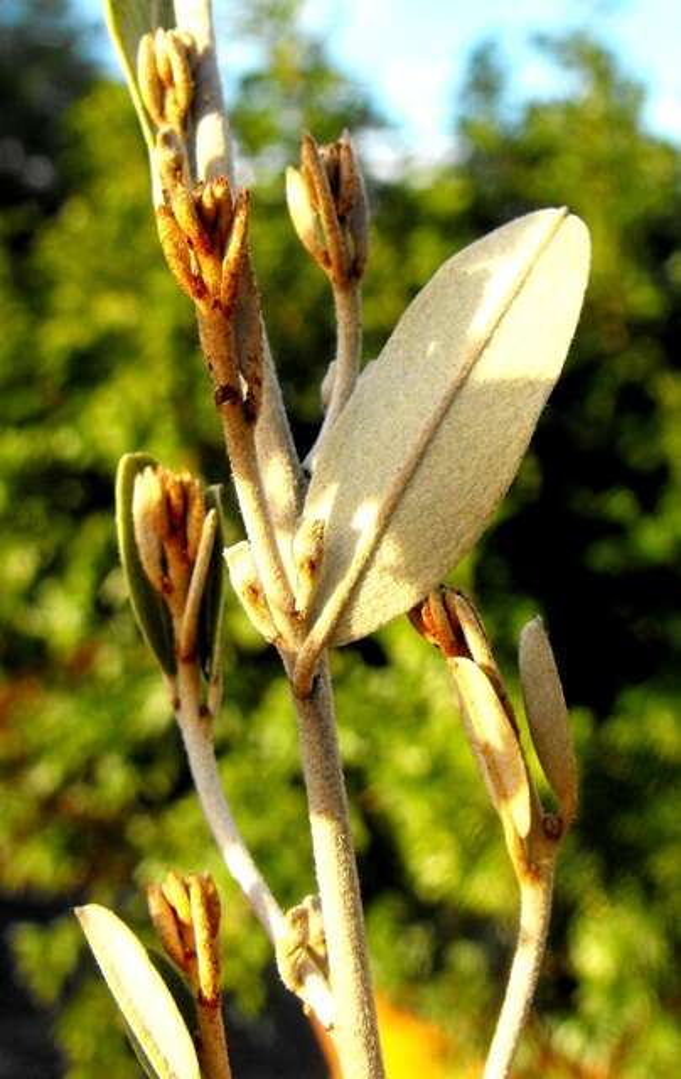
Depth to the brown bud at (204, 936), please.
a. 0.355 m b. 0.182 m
b
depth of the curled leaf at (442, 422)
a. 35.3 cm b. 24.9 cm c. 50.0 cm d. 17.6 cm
d
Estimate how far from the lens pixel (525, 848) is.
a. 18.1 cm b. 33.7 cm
a
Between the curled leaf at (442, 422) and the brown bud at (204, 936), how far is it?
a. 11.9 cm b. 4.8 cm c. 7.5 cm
b
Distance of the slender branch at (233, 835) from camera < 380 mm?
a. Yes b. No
a
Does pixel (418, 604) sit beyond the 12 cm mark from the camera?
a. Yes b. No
a
